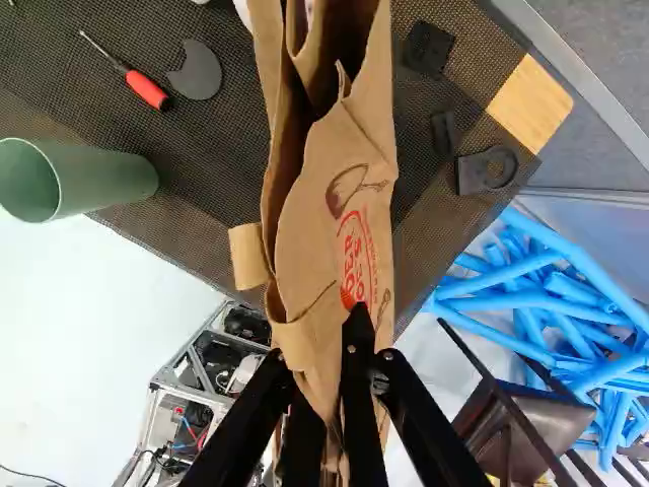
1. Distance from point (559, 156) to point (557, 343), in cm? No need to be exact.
114 cm.
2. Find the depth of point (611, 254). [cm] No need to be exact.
84 cm.
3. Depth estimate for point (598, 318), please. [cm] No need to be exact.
103 cm.
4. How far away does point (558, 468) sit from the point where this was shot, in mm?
557 mm.
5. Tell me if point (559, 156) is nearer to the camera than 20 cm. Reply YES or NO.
NO.
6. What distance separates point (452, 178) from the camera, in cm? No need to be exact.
40 cm.
